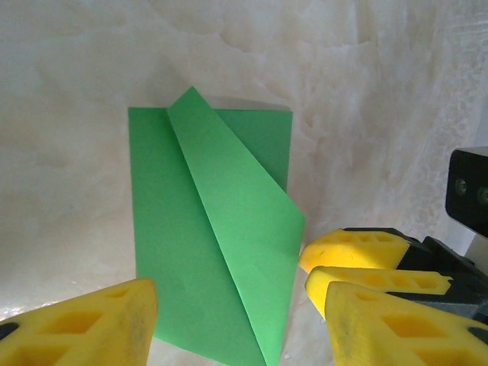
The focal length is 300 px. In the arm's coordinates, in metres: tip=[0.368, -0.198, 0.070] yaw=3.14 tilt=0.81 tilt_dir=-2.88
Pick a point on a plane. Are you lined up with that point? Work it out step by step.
Plane: at (197, 252)
Where the gripper would land, going straight down: (153, 240)
Gap right in the image ≈ 0.023 m
Gap up in the image ≈ -0.013 m
Image right, in the arm's axes = (cos(yaw), sin(yaw)) = (cos(3.14), sin(3.14)) = (-1.000, 0.002)
Image up, in the arm's axes = (-sin(yaw), cos(yaw)) = (-0.002, -1.000)
Move = gap right × image right + gap up × image up = 0.023 × (-1.000, 0.002) + (-0.013) × (-0.002, -1.000) = (-0.023, 0.013) m
New position = tip + move = (0.368, -0.198) + (-0.023, 0.013) = (0.345, -0.185) m
Length of the move = √((-0.023)² + 0.013²) = 0.026 m
Lined up (within 0.02 m)? 0.026 ≥ 0.02, so no
